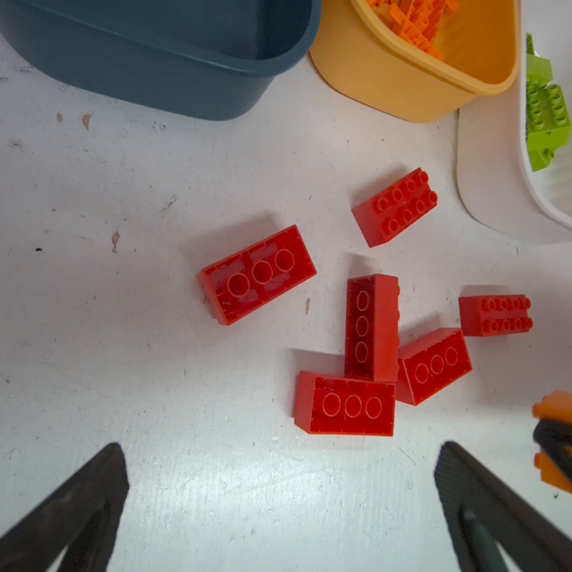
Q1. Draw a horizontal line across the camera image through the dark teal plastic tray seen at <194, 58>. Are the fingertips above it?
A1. No.

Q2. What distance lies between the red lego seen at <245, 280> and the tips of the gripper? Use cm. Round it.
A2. 10 cm.

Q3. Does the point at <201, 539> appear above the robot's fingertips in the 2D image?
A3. No.

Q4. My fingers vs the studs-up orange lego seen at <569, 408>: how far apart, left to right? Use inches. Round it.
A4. 7 in to the right.

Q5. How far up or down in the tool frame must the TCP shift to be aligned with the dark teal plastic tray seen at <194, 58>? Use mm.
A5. 105 mm up.

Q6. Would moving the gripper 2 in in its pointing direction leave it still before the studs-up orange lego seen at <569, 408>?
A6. Yes.

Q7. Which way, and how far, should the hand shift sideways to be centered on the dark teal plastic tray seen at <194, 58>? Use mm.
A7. 35 mm to the left.

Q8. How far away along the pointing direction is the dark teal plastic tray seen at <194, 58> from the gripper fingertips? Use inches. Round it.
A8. 4 in.

